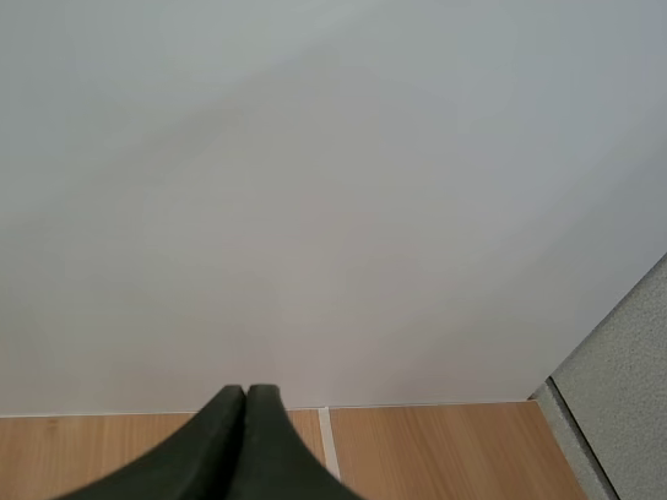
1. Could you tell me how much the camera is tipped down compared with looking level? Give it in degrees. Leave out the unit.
40
